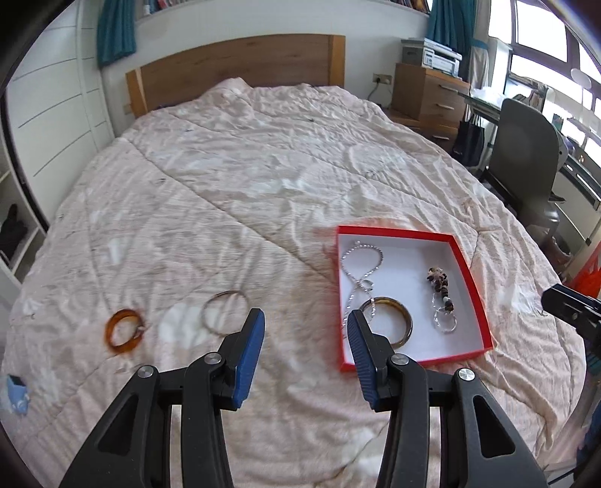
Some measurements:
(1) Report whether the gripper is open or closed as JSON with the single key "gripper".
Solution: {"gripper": "open"}
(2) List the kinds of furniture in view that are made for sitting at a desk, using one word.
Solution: Chair
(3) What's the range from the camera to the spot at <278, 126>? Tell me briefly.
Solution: It's about 75.8 centimeters away.
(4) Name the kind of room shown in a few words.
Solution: A bedroom
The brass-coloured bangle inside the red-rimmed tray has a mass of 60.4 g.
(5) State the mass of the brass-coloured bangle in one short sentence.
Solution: The brass-coloured bangle has a mass of 60.4 g.
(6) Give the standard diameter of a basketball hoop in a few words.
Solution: About 46 cm (18 inches)
